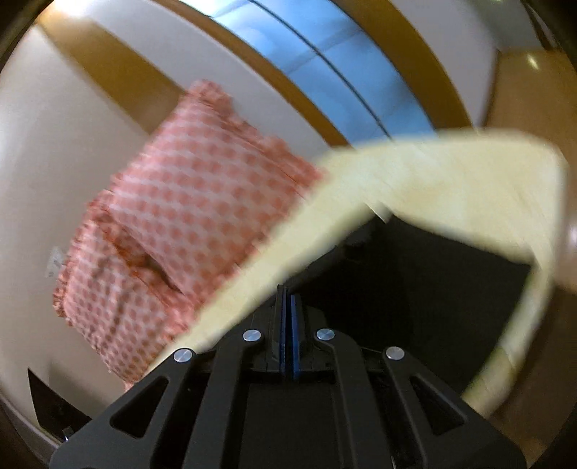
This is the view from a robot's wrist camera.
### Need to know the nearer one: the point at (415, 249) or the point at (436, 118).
the point at (415, 249)

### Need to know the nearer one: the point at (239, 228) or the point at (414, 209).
the point at (414, 209)

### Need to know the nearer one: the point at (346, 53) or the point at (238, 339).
the point at (238, 339)

